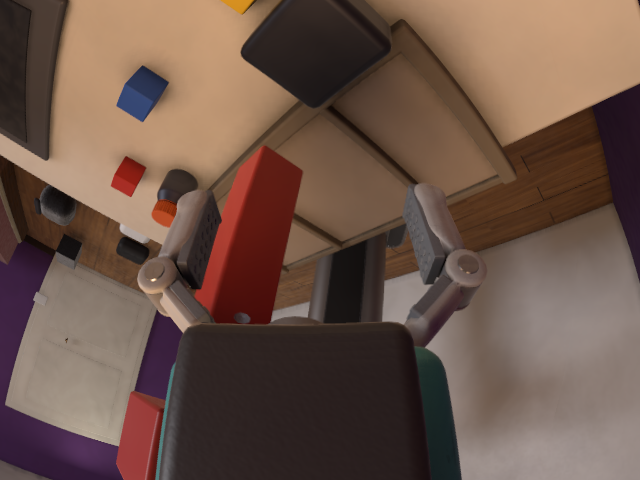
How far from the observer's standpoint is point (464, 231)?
1806 mm

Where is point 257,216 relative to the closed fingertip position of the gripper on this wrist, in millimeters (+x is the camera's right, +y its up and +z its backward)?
(-27, -3, -38)

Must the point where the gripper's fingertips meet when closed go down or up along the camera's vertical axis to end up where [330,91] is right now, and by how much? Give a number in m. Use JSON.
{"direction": "up", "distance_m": 0.139}

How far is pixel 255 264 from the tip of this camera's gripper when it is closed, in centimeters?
4.7

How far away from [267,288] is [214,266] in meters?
0.03

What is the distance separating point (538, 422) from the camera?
119.1 cm

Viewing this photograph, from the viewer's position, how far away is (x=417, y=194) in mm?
108

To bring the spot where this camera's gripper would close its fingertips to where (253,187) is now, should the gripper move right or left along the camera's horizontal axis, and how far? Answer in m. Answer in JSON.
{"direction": "left", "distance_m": 0.030}

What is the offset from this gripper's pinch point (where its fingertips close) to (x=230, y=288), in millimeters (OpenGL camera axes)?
(-35, -35, -16)

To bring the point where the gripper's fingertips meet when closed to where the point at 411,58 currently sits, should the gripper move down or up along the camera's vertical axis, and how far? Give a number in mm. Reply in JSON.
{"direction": "up", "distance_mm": 179}

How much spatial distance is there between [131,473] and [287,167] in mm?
168

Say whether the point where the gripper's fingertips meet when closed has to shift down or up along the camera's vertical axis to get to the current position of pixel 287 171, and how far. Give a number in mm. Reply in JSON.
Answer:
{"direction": "up", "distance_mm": 24}

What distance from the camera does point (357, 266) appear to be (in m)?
1.31

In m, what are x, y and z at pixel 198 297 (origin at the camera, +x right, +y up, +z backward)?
(-0.057, -0.027, -0.145)

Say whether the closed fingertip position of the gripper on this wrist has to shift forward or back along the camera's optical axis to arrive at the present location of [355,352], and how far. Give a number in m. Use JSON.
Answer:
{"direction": "back", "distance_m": 0.081}

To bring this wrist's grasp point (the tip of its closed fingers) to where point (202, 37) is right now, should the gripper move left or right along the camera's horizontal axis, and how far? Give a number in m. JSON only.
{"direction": "left", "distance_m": 0.141}

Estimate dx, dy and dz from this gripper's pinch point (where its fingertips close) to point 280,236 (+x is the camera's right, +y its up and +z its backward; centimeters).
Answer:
(-1.6, -1.3, -4.4)

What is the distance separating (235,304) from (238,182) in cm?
7.5

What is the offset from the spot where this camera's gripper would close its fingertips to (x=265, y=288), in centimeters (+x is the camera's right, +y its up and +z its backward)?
(-2.1, -3.7, -2.8)

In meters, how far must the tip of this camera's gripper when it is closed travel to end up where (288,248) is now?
0.61
